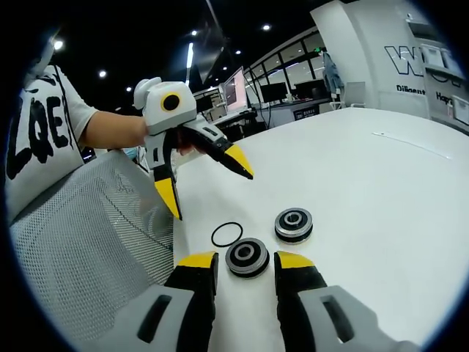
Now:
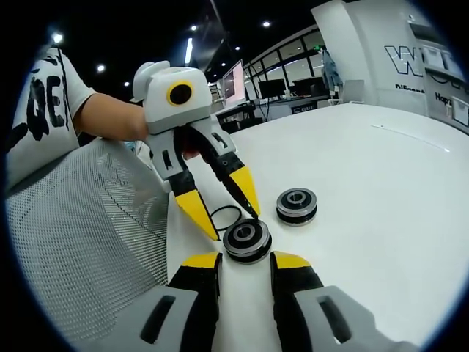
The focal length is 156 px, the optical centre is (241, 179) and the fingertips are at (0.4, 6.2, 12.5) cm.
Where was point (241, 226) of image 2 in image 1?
[241, 245]
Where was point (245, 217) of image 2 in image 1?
[245, 236]
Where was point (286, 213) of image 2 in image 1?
[283, 234]
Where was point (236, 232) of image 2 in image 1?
[237, 251]
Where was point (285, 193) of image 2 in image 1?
[282, 213]
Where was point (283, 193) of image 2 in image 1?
[281, 213]
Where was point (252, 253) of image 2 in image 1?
[251, 271]
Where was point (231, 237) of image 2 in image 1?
[232, 256]
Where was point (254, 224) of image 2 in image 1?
[253, 243]
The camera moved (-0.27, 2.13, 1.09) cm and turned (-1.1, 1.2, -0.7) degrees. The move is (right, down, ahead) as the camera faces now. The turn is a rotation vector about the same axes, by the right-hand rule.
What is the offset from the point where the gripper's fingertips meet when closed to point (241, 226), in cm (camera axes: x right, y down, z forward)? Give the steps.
In image 1: (241, 245)
Lens distortion: too large to triangulate
Depth by eye ≈ 14.1 cm
Right of the camera = (x - centre x) · depth / focal length = (241 - 241) · 14.1 / 156 = 0.0 cm
Down from the camera = (y - centre y) · depth / focal length = (226 - 179) · 14.1 / 156 = 4.2 cm
Offset = (right, down, depth) - fingertips = (0.0, 4.2, 14.1) - (0.4, 6.2, 12.5) = (-0.4, -2.0, 1.6) cm
Is that point where the fingertips would close? no
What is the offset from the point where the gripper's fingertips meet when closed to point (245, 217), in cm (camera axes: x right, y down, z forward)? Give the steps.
In image 1: (245, 236)
Lens distortion: too large to triangulate
Depth by eye ≈ 18.0 cm
Right of the camera = (x - centre x) · depth / focal length = (245 - 241) · 18.0 / 156 = 0.5 cm
Down from the camera = (y - centre y) · depth / focal length = (217 - 179) · 18.0 / 156 = 4.4 cm
Offset = (right, down, depth) - fingertips = (0.5, 4.4, 18.0) - (0.4, 6.2, 12.5) = (0.1, -1.8, 5.5) cm
Is that point where the fingertips would close? no
